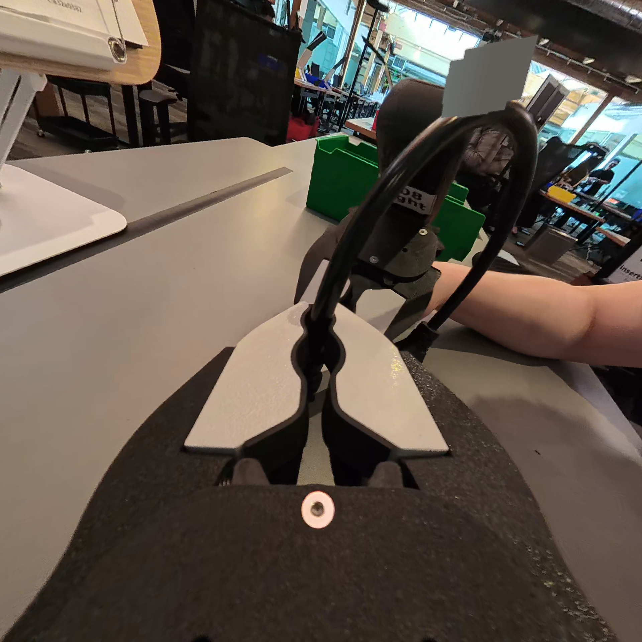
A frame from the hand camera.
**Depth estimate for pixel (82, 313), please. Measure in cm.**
19.0cm

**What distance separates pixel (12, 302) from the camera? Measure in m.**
0.179m

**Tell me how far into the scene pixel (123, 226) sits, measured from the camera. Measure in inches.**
10.6in

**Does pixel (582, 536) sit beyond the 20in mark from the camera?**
no

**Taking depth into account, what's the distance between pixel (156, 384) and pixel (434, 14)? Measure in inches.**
295.2in

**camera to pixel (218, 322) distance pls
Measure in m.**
0.224m

